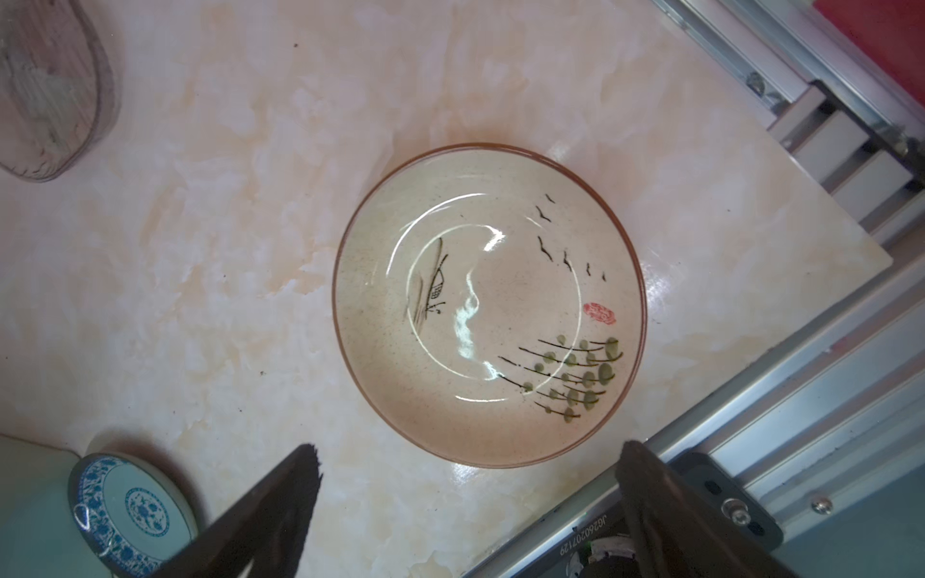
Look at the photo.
Ignore everything else; how wide is the cream plate near (489, 292)?
0.18 m
Quick one: depth of the cream plate near (489, 292)?
0.21 m
